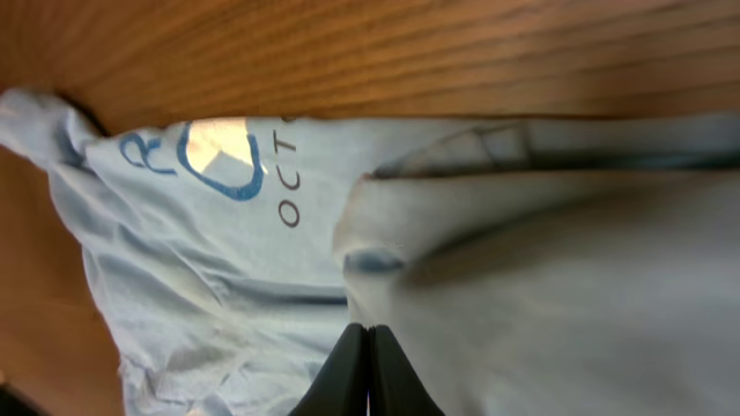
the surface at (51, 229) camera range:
14.3 in
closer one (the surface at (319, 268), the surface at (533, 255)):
The surface at (533, 255)
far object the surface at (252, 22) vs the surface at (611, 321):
The surface at (252, 22)
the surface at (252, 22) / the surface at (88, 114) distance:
6.9 in
